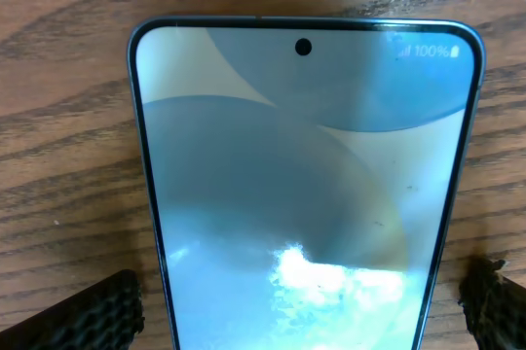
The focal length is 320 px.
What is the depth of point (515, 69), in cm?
7.4
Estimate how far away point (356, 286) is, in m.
0.088
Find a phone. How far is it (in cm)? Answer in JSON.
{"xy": [305, 113], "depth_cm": 7.0}
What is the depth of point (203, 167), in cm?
7.6
